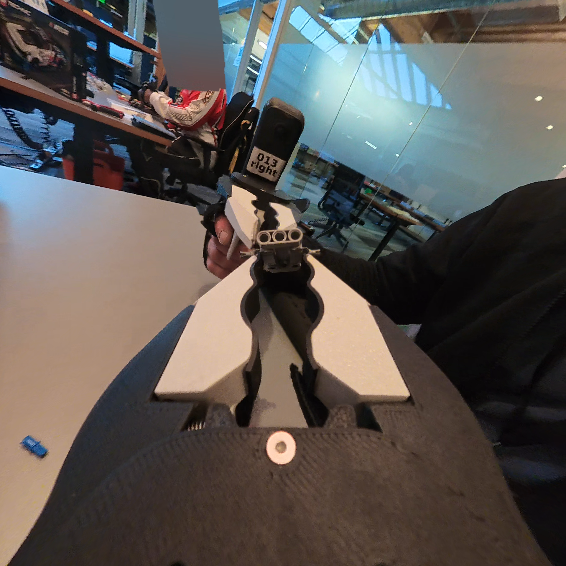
> the depth at the surface at x=533, y=39?
Around 1.90m.
> the depth at the surface at x=103, y=163?
Around 1.56m.
> the depth at the surface at x=358, y=159?
Around 2.19m.
> the depth at the surface at x=49, y=169?
Around 1.83m.
> the depth at the surface at x=455, y=124?
Around 1.58m.
> the depth at the surface at x=495, y=144?
Around 1.41m.
